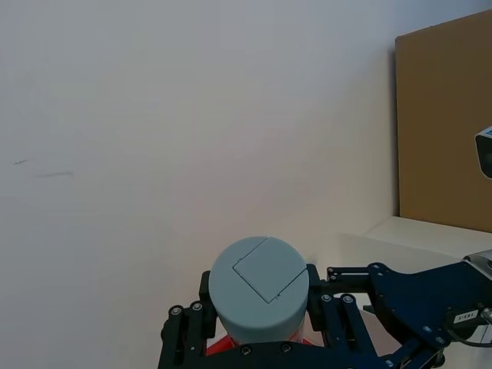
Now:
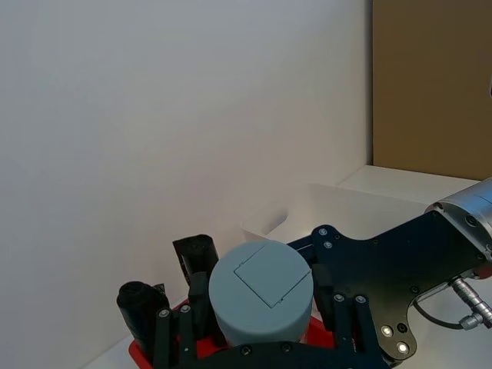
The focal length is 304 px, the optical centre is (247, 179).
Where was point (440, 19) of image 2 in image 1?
[462, 83]
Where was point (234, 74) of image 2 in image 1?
[271, 128]
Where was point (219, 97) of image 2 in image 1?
[256, 148]
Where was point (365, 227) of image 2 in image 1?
hidden
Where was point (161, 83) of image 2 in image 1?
[208, 135]
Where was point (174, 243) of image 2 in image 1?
hidden
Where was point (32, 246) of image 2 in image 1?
[87, 274]
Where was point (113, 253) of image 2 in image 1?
[153, 286]
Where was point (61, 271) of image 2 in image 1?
[107, 300]
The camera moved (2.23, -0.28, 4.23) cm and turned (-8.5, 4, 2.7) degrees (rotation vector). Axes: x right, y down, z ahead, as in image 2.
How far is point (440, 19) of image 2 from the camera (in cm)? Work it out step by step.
Same point in image 1: (462, 83)
Lens distortion: small
With the camera's turn undone = (462, 83) rotated by (8.5, -4, -2.7) degrees = (438, 26)
Disparity in y = 26 - 19 = 7 px, too small to triangulate
Depth: about 69.2 cm
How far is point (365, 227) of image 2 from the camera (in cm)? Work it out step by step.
Same point in image 1: hidden, so can't triangulate
Depth: about 56.0 cm
